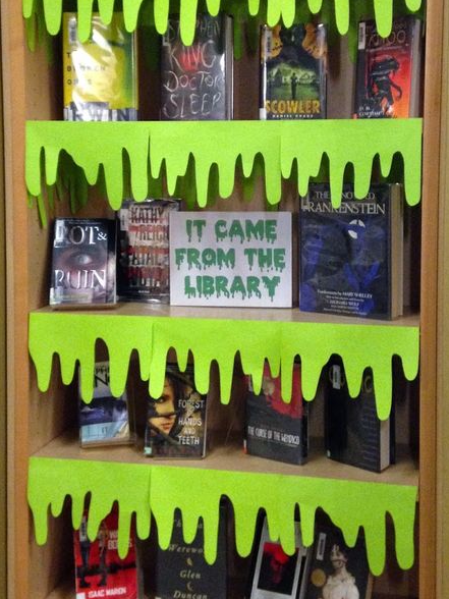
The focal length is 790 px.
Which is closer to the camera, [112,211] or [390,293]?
[390,293]

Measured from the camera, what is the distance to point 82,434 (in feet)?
5.35

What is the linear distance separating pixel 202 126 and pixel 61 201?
0.40 metres

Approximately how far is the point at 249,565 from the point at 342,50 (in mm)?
1104

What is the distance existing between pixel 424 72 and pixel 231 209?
1.63ft

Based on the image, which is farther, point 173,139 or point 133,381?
point 133,381

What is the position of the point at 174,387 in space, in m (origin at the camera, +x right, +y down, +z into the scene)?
(-0.10, 0.18, 1.62)

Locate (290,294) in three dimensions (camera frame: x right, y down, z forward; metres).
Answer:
(0.13, -0.01, 1.59)

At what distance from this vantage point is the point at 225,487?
1532 millimetres

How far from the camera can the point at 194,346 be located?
59.2 inches

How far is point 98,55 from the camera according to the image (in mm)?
1535

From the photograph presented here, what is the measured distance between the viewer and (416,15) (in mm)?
1429

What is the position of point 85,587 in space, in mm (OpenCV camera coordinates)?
(-275, 563, 1629)

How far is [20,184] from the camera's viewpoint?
1.49m

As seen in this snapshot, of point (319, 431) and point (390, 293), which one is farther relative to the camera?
point (319, 431)

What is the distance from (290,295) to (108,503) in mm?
535

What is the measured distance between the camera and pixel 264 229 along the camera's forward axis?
5.19ft

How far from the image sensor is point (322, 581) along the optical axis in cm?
159

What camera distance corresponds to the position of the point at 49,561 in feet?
5.55

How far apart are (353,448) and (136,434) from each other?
49 cm

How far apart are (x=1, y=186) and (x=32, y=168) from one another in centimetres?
7
